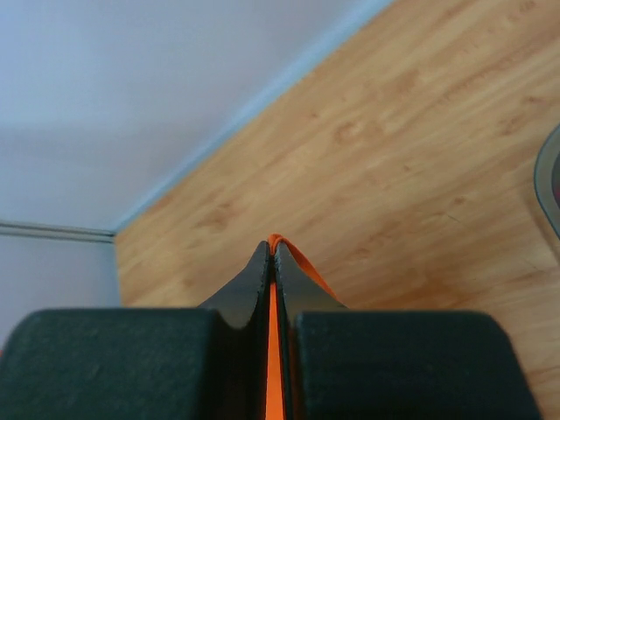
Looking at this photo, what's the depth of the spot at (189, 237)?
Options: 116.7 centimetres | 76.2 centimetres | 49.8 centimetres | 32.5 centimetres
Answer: 76.2 centimetres
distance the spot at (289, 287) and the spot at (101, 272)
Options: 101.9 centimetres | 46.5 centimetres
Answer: 101.9 centimetres
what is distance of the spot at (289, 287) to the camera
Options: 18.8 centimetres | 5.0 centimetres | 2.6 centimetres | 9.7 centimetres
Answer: 9.7 centimetres
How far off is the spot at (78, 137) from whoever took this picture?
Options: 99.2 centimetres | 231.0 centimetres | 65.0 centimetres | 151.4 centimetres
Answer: 65.0 centimetres
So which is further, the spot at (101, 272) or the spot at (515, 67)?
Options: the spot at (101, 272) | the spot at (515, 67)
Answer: the spot at (101, 272)
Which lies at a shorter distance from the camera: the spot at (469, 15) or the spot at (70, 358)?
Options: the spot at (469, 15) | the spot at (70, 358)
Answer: the spot at (70, 358)
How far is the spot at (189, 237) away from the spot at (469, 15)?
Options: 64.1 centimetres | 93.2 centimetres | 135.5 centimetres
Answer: 64.1 centimetres
